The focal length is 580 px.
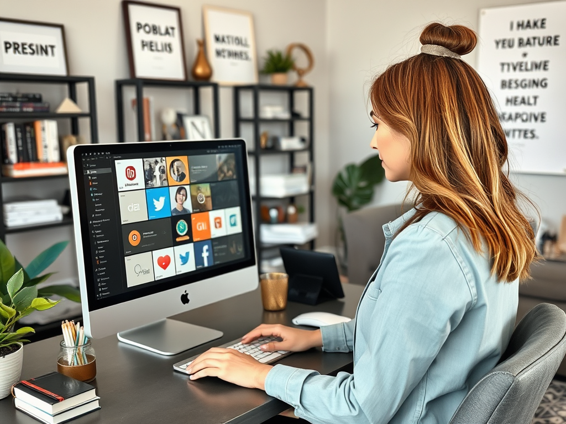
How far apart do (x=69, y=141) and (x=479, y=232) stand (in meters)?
2.58

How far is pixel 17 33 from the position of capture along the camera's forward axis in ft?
9.88

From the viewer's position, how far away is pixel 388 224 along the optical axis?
118 centimetres

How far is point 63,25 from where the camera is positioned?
10.6 ft

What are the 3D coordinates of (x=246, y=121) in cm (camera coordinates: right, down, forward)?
(-26, -66, 421)

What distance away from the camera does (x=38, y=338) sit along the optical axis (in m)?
2.73

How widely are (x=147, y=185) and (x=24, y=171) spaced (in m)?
1.79

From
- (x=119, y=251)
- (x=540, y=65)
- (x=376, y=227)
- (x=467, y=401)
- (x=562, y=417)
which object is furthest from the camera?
(x=540, y=65)

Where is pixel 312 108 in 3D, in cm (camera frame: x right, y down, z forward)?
(23, -81, 454)

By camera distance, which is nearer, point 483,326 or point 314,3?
point 483,326

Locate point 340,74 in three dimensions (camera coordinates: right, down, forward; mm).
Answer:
(496, -1185, 4988)

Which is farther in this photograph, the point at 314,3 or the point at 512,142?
the point at 314,3

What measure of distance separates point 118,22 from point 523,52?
8.92 feet

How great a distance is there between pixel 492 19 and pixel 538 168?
112 cm

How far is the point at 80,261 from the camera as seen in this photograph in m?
1.24

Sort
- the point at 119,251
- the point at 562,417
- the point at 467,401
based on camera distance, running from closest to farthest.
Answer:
the point at 467,401 < the point at 119,251 < the point at 562,417

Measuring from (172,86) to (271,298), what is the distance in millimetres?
2489

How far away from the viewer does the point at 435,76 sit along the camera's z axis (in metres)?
1.08

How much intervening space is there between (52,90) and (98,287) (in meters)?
2.31

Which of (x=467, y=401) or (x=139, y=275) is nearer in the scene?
(x=467, y=401)

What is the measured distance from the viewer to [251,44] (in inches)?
169

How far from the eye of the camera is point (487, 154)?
1081mm

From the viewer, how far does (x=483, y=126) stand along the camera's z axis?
1084mm
